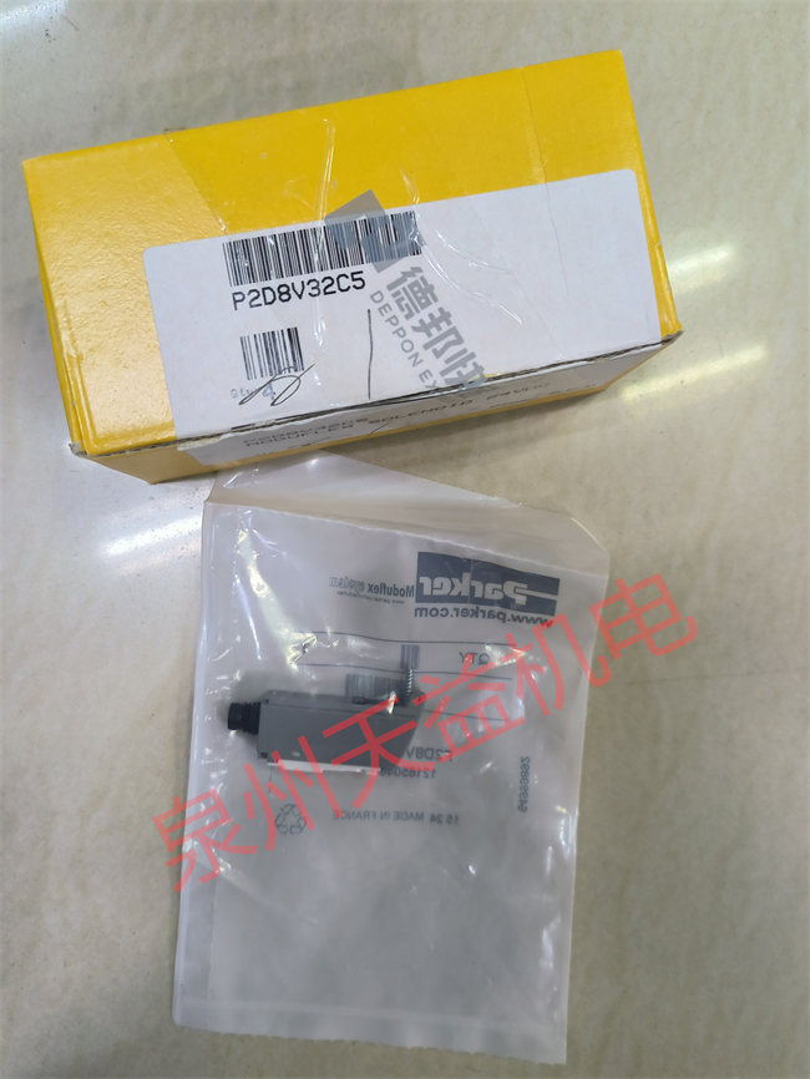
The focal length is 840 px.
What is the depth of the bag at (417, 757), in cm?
21.0
